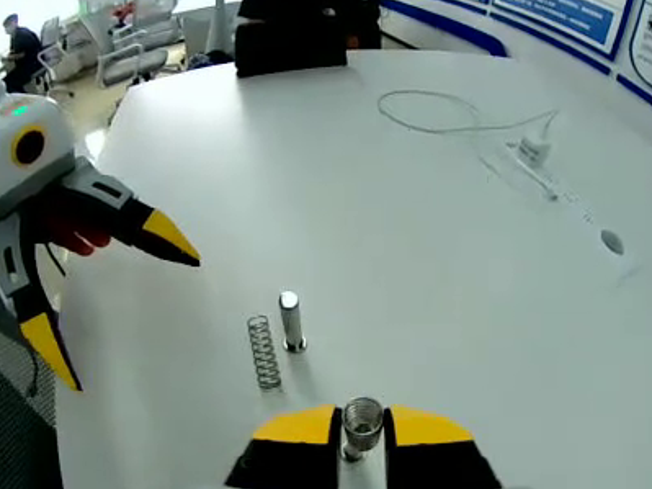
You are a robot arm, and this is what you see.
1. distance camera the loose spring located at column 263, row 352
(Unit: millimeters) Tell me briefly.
Its depth is about 234 mm.
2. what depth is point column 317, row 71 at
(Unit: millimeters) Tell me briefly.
622 mm from the camera.
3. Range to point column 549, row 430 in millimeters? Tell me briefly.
184 mm.
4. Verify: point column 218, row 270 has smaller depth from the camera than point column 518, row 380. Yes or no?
No
